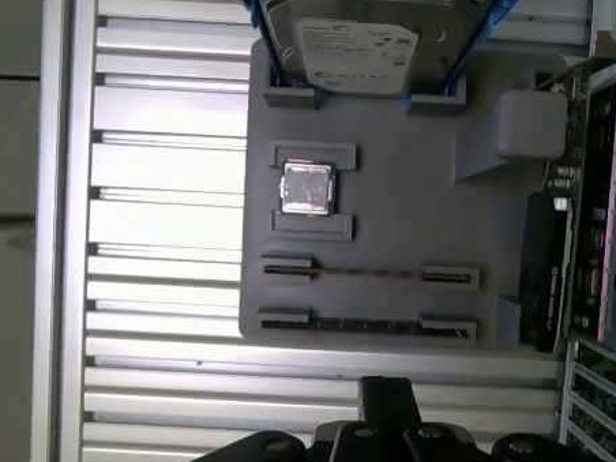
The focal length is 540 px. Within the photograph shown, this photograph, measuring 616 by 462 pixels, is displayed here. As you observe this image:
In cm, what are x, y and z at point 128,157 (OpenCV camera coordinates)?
(-12.4, -5.1, 38.6)

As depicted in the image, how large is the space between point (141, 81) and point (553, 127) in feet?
0.917

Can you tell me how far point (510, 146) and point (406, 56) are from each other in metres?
0.087

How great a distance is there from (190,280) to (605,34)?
291mm

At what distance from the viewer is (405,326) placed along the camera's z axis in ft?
1.197

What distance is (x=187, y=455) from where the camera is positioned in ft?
1.266

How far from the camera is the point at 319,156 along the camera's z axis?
0.361m

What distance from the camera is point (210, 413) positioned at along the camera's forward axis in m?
0.385

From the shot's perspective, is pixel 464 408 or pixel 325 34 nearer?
pixel 325 34

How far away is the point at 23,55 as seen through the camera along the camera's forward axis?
1.204 m

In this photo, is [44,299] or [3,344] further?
[3,344]

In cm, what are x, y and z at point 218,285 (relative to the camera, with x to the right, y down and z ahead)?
(-6.2, 3.8, 38.3)

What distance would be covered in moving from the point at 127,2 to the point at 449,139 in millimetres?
242

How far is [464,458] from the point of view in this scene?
0.100 meters

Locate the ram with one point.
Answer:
[367,271]

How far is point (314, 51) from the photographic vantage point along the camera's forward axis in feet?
0.941

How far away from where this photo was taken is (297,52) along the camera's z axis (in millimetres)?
291
